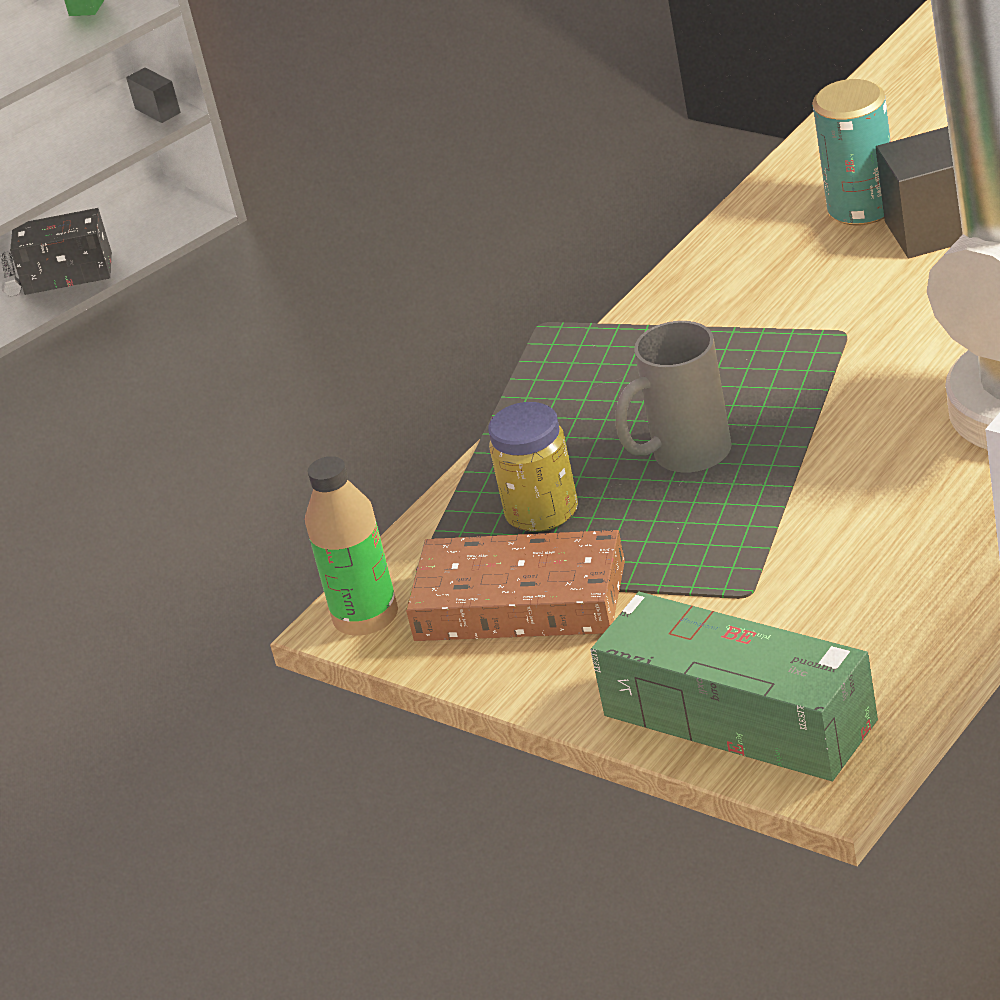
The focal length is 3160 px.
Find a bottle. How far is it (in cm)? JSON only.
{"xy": [348, 551], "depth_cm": 252.1}
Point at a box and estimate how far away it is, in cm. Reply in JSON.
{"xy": [736, 685], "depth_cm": 233.4}
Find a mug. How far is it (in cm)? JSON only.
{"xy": [678, 398], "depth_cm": 261.6}
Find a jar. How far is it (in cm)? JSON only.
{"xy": [532, 467], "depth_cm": 258.7}
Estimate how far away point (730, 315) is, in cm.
284.2
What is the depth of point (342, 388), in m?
4.070
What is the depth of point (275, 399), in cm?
407.8
